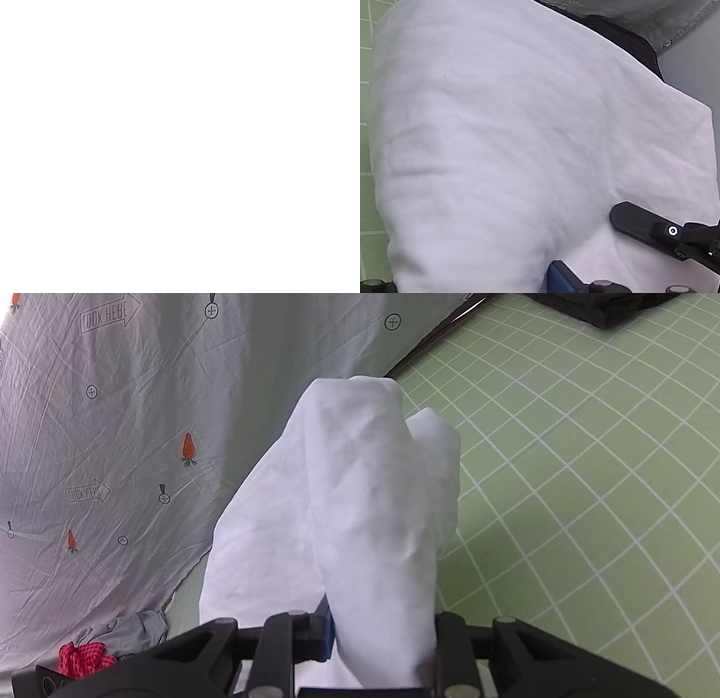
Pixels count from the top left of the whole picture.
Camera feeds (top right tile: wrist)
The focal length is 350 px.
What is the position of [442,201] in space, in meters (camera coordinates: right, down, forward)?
(-0.033, 0.019, 0.116)

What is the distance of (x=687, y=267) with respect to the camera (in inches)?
7.07

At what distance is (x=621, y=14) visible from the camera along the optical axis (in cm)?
71.3

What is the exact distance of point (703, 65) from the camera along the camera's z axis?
749mm

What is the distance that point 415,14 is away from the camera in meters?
0.14

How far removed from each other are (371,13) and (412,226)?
308mm

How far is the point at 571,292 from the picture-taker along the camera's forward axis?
0.350ft

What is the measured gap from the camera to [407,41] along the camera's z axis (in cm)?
13.9

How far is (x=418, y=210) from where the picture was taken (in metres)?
0.11

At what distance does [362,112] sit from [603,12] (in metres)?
0.58

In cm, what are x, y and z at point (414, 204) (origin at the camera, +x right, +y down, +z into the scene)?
(-4.3, 2.0, 11.5)

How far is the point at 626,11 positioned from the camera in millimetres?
710
